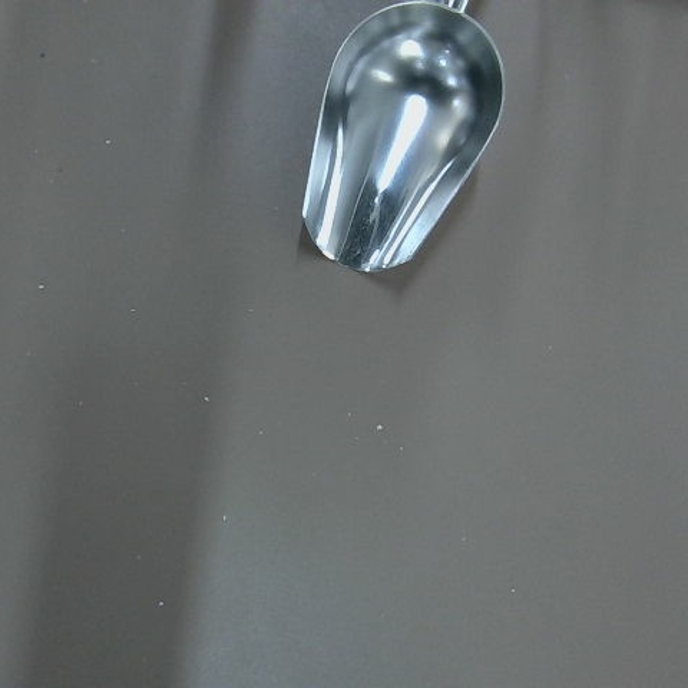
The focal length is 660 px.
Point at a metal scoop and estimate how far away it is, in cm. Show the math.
Location: (404, 136)
Edges: (320, 113), (481, 153)
Size in pixels = sqrt((481 - 320)^2 + (153 - 113)^2) = 166 px
Real size ≈ 9.4 cm
Distance from the camera = focal length * real size / size in pixels = 660 * 9.4 / 166 = 37.4 cm
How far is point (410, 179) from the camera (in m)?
0.379
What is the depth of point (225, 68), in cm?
40.6
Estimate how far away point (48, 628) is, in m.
0.373
